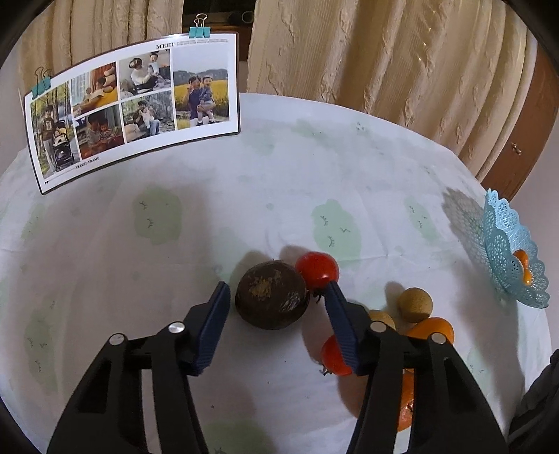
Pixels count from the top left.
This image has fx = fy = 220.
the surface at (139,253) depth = 13.6 cm
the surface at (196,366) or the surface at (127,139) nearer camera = the surface at (196,366)
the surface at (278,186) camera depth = 20.4 cm
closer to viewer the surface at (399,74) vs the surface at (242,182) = the surface at (242,182)
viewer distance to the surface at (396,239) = 18.5 cm
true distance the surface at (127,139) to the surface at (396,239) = 31.5 cm
